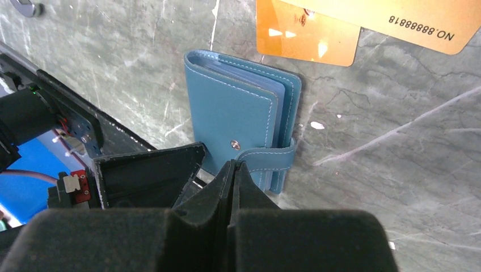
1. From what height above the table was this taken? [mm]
The camera is at 130 mm.
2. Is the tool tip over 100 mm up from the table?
No.
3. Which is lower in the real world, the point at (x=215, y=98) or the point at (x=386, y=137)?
The point at (x=386, y=137) is lower.
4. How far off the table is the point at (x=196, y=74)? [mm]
Its height is 22 mm.
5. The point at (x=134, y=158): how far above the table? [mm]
Its height is 65 mm.
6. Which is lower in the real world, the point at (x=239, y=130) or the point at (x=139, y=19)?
The point at (x=139, y=19) is lower.
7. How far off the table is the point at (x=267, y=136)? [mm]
It's 21 mm up.
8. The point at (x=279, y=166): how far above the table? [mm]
It's 20 mm up.
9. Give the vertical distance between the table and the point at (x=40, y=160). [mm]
It's 32 mm up.
